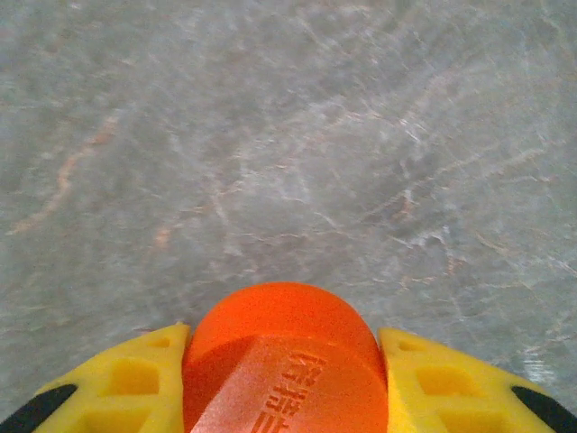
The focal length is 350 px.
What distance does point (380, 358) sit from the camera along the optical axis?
7.6 cm

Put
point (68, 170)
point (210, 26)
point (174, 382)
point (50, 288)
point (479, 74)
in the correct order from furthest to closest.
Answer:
point (50, 288) → point (68, 170) → point (210, 26) → point (479, 74) → point (174, 382)

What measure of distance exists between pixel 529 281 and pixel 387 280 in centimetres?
8.4

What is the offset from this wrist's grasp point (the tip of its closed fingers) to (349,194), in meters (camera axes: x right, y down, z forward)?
(0.038, -0.048, 0.143)

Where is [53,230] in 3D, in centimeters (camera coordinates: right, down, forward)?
(-22.5, 1.6, 33.0)

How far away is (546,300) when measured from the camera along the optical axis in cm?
20.9

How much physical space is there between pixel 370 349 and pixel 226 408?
33mm

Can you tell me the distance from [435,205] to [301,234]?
91mm

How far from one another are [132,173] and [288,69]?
0.154 meters

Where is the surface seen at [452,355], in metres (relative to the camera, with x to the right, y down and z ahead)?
(0.034, 0.030, 0.074)

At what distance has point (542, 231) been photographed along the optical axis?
20.4cm

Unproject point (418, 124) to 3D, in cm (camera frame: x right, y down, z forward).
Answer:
(7.8, -5.5, 21.6)

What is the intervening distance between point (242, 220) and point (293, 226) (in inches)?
1.60

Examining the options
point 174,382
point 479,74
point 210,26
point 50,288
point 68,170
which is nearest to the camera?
point 174,382

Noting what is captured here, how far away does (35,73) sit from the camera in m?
0.307

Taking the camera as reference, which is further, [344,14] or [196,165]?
[196,165]

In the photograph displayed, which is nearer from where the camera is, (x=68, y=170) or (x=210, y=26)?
(x=210, y=26)

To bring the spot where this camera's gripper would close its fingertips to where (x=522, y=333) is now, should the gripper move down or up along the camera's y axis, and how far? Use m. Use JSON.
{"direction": "down", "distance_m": 0.039}

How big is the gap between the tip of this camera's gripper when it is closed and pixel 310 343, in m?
0.027

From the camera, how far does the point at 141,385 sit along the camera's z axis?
2.66 inches

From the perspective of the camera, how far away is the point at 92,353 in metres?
0.339

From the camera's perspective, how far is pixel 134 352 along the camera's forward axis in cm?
7.4

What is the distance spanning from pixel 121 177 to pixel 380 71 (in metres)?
0.220

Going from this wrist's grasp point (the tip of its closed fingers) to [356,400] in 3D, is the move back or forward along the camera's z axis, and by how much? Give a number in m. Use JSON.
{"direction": "back", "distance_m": 0.022}

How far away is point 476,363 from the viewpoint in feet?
0.230

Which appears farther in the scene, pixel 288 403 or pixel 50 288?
pixel 50 288

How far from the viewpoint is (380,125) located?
223 mm
